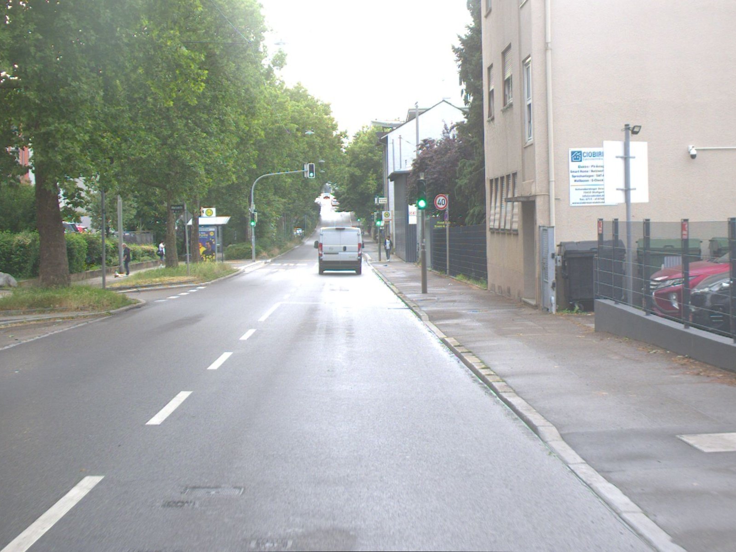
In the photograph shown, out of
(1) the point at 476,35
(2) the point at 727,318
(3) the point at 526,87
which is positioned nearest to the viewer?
(2) the point at 727,318

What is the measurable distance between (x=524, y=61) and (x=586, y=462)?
1041 inches

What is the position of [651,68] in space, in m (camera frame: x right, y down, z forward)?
(5.93, -4.30, 32.94)

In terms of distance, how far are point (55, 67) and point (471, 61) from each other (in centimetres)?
1866

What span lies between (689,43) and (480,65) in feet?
50.3

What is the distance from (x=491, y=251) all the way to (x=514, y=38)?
1093 cm

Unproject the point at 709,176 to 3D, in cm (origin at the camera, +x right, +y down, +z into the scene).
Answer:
(716, -207, 3307)

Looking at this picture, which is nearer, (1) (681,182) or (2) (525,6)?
(1) (681,182)

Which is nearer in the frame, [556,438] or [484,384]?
[556,438]

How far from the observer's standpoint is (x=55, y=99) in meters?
33.6

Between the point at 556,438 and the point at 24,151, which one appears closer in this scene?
the point at 556,438

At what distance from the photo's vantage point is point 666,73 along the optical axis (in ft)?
108

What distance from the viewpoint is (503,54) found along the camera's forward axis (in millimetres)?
42957

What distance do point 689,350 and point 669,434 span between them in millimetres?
7392

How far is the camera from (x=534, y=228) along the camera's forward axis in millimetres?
36409

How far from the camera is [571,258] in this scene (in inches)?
1249

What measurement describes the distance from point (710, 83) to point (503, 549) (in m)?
26.2

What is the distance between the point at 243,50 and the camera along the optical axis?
60.7 meters

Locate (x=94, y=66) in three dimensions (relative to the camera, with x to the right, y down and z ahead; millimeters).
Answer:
(-6076, -4646, 35093)

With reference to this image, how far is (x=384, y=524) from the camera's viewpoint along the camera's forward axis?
9.00 meters

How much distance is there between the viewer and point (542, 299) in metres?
35.1

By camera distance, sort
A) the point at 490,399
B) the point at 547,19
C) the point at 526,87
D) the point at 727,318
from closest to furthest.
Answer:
the point at 490,399
the point at 727,318
the point at 547,19
the point at 526,87

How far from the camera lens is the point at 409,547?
8196mm
